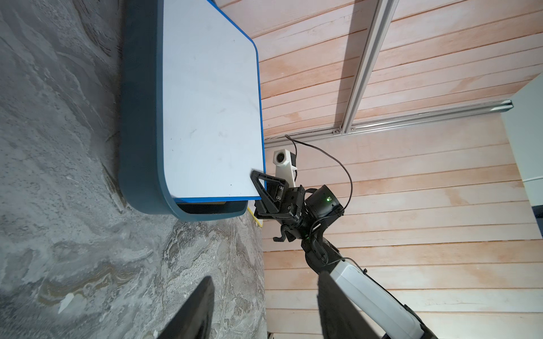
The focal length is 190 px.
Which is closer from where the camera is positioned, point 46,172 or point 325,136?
point 46,172

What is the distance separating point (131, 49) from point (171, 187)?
14.9 cm

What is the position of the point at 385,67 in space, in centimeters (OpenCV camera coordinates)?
(33.6, -27.9, 53.6)

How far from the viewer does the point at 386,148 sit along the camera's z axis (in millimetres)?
775

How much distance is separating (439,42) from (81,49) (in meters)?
0.697

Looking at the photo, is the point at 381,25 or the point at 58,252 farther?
the point at 381,25

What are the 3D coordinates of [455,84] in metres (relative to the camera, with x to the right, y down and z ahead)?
(0.613, -0.270, 0.615)

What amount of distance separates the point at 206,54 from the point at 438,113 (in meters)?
0.885

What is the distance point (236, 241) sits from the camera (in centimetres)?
48.3

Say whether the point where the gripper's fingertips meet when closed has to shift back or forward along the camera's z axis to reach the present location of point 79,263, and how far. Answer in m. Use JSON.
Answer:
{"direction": "forward", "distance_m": 0.068}

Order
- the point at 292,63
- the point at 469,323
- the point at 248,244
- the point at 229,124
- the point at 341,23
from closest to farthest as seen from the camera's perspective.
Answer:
the point at 229,124 < the point at 341,23 < the point at 292,63 < the point at 248,244 < the point at 469,323

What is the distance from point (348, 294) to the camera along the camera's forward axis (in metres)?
0.371

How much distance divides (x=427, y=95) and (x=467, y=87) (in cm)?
11.4

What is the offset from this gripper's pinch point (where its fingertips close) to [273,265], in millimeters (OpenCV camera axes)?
(29, 306, 690)

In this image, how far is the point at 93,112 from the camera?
0.187 m

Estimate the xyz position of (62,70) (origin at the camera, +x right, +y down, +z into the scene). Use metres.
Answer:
(-0.179, -0.085, 0.167)

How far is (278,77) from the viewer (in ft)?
1.757

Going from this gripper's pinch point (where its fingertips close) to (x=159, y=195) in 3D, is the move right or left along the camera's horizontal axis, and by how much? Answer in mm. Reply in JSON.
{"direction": "left", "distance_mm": 99}

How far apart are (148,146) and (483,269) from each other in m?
1.006

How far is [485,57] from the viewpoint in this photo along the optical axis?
519 mm

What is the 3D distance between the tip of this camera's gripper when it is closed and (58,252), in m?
0.174

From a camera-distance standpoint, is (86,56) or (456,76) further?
(456,76)

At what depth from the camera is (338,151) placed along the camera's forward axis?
2.681 feet

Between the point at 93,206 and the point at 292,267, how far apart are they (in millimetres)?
725

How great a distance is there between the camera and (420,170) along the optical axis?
2.407 ft

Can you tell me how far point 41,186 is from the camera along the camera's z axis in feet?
0.476

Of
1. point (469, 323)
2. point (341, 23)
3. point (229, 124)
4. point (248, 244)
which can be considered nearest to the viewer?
point (229, 124)
